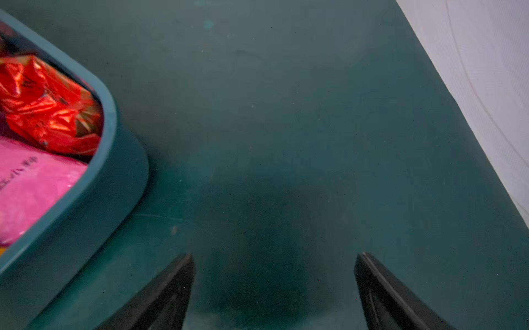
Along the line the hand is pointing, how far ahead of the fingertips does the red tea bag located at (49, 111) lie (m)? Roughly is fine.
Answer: Approx. 0.05 m
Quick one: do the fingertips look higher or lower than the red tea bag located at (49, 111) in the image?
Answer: Lower
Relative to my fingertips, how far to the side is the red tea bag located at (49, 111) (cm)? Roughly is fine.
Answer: 13 cm to the left
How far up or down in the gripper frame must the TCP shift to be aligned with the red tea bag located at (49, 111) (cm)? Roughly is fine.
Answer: 6 cm up
